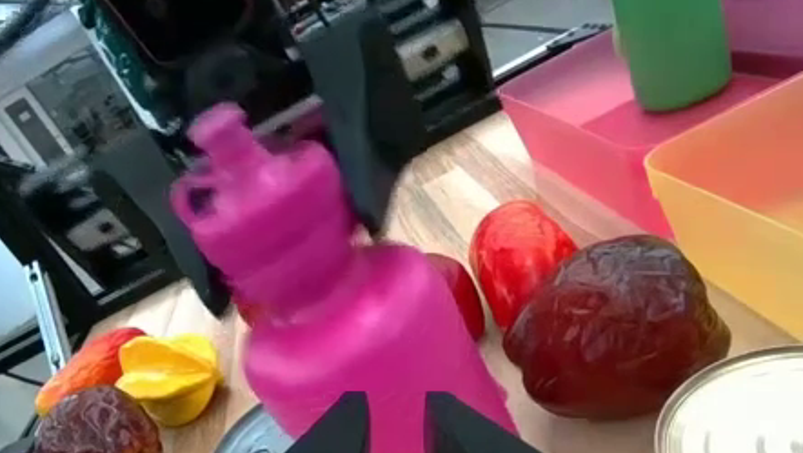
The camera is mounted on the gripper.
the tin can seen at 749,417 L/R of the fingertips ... Right.
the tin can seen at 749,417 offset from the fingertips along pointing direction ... 8.1 cm.
